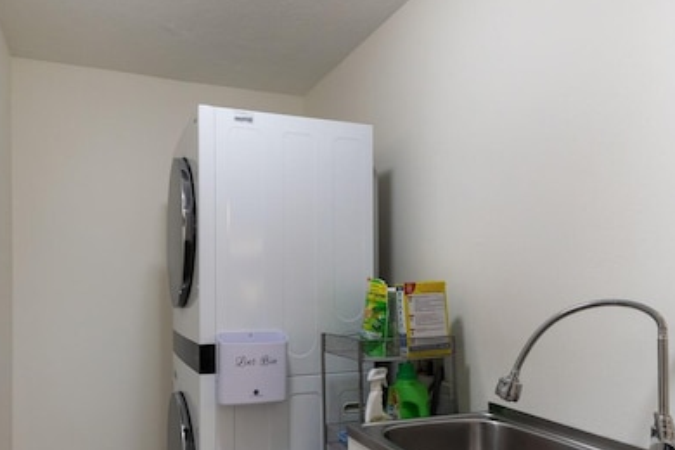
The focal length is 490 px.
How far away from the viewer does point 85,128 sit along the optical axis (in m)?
2.61

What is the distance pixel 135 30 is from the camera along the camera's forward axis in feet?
7.62

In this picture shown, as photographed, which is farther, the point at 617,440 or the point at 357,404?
the point at 357,404

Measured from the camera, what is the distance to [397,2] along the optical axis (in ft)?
7.58

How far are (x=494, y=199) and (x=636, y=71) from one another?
0.54m

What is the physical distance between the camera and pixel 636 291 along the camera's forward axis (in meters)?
1.31

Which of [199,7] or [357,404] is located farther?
[199,7]

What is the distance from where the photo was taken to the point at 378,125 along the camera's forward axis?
2.46 m

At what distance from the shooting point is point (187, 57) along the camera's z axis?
2626mm

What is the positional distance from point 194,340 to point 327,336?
0.49m

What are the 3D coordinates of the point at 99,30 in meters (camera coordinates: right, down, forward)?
(-1.15, -0.93, 2.30)

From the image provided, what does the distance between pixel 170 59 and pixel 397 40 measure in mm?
1195

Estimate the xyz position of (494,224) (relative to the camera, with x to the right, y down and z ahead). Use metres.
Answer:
(0.52, 0.01, 1.77)

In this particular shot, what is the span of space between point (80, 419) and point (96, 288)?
2.40 ft

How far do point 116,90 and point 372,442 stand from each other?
7.80 feet

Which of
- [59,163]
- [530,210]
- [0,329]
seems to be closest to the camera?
[530,210]

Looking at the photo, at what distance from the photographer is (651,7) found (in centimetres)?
135

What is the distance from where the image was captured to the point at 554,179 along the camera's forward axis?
1.57 metres

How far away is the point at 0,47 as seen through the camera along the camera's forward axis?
7.24 feet

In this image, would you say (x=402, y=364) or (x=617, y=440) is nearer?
(x=617, y=440)

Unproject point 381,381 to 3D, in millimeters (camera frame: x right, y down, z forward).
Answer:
(145, 543, 1669)

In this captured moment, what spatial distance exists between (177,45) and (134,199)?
86 cm

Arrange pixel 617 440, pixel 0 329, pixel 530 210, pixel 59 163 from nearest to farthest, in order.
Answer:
pixel 617 440
pixel 530 210
pixel 0 329
pixel 59 163
